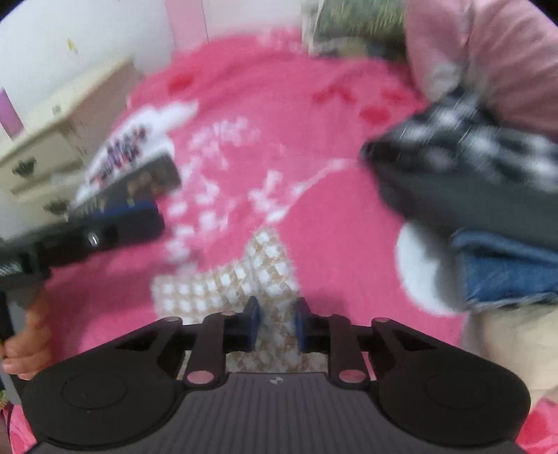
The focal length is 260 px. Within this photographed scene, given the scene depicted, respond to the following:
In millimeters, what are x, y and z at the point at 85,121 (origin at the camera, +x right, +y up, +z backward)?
(-499, 301, -487)

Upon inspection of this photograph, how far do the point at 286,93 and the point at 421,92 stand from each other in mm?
214

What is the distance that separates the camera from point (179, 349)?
0.263 ft

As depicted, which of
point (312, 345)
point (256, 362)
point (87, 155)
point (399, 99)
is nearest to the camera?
point (312, 345)

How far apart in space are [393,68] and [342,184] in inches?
12.01

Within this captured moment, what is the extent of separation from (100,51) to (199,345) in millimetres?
1004

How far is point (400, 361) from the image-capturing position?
0.064 metres

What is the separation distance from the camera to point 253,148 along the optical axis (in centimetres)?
24.3

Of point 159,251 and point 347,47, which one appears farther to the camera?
point 347,47

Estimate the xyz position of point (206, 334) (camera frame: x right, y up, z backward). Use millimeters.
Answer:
(-24, -32, -82)

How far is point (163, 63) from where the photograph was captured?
0.624 metres

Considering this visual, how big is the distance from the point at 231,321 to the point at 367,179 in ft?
0.563

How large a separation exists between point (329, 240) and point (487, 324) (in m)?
0.142

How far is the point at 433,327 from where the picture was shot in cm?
14.6

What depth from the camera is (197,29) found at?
1.705ft

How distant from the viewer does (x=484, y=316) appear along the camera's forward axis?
0.143m

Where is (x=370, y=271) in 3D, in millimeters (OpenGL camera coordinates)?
(63, -23, -171)

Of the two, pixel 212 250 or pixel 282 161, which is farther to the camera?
pixel 282 161

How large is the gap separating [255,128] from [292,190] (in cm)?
9.8

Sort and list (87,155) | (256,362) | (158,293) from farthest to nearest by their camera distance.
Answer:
1. (87,155)
2. (158,293)
3. (256,362)

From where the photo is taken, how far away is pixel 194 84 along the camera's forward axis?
332 mm

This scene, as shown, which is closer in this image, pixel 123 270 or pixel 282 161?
pixel 123 270

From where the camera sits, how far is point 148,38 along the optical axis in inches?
21.49
